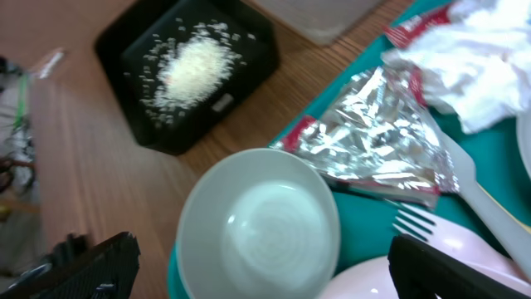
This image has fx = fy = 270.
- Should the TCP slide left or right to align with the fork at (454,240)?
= right
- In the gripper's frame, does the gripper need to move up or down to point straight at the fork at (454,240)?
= down
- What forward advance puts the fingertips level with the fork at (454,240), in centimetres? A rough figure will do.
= 6
